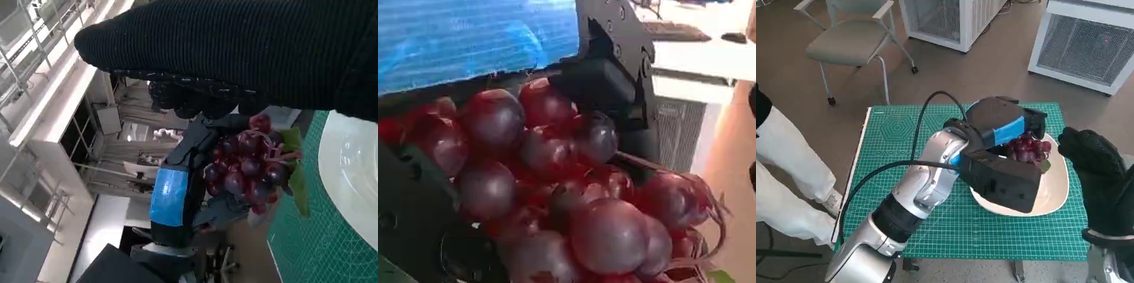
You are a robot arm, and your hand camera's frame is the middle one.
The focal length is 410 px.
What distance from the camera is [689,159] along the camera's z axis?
1579 millimetres

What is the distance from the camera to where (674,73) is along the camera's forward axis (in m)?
1.186

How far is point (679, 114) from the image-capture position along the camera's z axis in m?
1.514

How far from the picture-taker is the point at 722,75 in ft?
3.724

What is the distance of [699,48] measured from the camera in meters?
1.231

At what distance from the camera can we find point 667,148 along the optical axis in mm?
1585

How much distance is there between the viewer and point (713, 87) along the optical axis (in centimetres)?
116.5

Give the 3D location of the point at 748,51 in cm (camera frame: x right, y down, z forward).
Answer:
(55.8, -27.7, 123.7)

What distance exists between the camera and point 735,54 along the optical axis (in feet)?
3.981

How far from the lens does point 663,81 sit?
118.0cm
